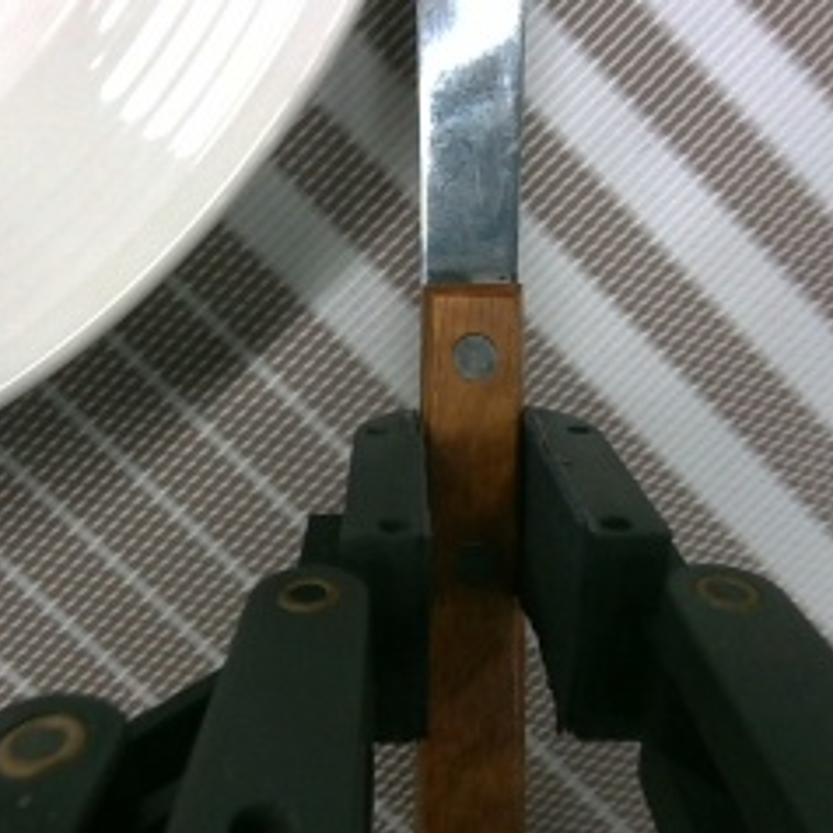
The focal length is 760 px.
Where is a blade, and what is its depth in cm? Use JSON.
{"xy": [463, 215], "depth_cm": 9.2}
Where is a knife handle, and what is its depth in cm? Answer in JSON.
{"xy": [474, 775], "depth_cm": 9.2}
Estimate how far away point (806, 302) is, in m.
0.12
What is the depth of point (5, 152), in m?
0.10
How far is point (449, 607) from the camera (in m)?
0.09
